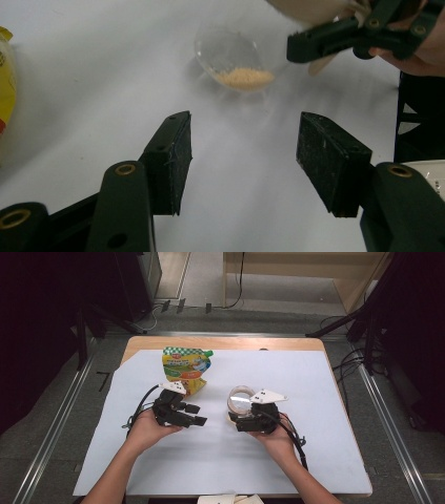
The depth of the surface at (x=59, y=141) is 0.148 metres.
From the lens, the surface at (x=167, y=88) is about 0.194 metres away.
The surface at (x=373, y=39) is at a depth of 0.136 metres.
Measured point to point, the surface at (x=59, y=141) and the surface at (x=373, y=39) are 0.208 metres apart.
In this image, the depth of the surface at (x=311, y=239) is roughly 0.184 metres.
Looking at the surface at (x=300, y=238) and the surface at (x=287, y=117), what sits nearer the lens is the surface at (x=300, y=238).
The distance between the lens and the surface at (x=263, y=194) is 0.185 metres.
